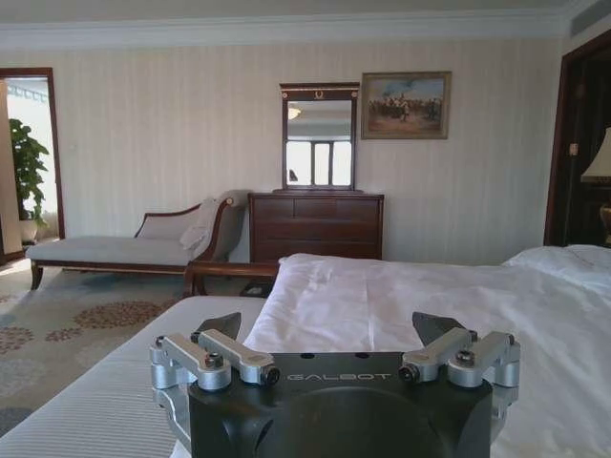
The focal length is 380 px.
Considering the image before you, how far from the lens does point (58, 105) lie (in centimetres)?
379.5

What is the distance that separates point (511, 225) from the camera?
3546 mm

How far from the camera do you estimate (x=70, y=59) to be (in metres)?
3.719

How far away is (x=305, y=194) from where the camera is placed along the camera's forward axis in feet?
10.574

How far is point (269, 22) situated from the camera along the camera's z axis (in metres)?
3.487

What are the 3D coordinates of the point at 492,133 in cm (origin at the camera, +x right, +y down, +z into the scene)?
(169.8, -94.1, 345.5)

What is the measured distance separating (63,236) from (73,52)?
1.866m

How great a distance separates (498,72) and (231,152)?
2.585m

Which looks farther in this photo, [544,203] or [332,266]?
[544,203]

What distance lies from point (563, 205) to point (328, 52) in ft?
8.383

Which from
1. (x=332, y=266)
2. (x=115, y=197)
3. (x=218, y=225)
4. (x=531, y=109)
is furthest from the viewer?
(x=115, y=197)

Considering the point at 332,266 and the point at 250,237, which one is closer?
the point at 332,266

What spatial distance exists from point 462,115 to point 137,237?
3.350 metres

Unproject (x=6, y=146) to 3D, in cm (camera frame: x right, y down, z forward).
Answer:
(-338.1, -99.2, 416.8)

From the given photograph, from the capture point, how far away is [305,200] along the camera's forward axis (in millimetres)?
3230

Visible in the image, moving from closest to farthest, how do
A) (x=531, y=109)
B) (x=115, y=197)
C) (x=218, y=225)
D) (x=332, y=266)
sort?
(x=332, y=266) < (x=218, y=225) < (x=531, y=109) < (x=115, y=197)

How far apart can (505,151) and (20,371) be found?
3.953 m

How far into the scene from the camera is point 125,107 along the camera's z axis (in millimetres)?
3736

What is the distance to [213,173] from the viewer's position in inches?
147.46

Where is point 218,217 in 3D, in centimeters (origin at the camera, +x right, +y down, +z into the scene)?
(-72.6, -14.4, 303.9)

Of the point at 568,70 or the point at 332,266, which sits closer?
the point at 332,266

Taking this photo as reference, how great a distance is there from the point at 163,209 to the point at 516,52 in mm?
3654

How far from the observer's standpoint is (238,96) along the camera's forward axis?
362.4 cm
